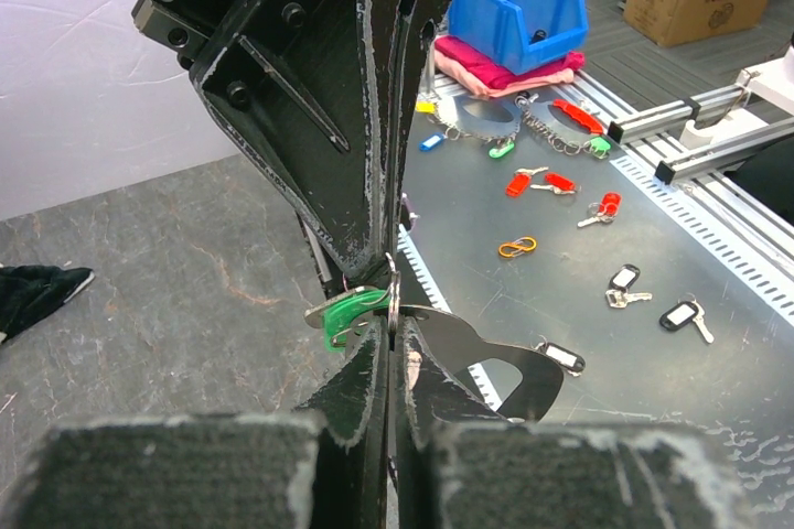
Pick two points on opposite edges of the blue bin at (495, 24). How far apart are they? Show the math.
Physical span ≈ 22.8 cm
Edges: (459, 37), (585, 37)
Span in pixels = 585 - 459 = 126 px
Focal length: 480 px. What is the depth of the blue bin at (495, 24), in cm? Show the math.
Depth = focal length · physical span / span in pixels = 480 · 22.8 / 126 = 86.9 cm
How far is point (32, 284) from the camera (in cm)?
61.5
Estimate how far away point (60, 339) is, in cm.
58.5
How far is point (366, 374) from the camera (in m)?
0.098
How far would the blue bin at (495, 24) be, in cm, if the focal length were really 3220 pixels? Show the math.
Depth = focal length · physical span / span in pixels = 3220 · 22.8 / 126 = 582.7 cm
